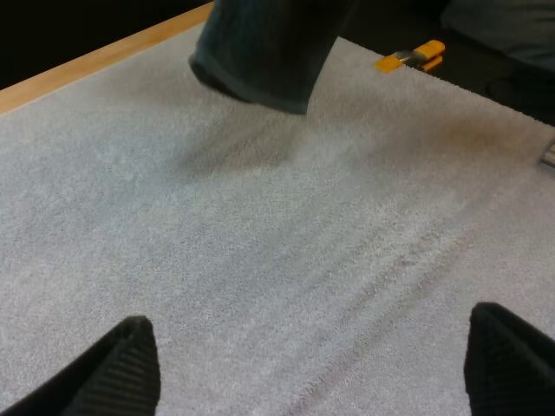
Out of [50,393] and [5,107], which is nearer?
[50,393]

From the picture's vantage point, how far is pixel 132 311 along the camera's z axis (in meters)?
0.45

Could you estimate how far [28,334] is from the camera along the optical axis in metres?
0.43

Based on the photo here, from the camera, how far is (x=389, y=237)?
51.6 cm

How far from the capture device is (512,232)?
524mm

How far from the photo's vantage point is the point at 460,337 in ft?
1.45

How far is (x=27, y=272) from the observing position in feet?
1.57

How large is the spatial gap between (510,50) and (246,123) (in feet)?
2.77

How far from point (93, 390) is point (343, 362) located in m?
0.36

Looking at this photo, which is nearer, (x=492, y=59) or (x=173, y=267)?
(x=173, y=267)

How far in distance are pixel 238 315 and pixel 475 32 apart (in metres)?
1.06

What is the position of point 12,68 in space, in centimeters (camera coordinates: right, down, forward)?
(-36.7, -19.8, 70.8)

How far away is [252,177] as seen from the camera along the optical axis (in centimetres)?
57.3

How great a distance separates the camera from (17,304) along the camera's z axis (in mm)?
454

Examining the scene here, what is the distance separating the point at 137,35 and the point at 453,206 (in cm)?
52.4

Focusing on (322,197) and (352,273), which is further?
(322,197)

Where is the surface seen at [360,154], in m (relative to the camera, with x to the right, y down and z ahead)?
(0.082, -0.072, 0.603)
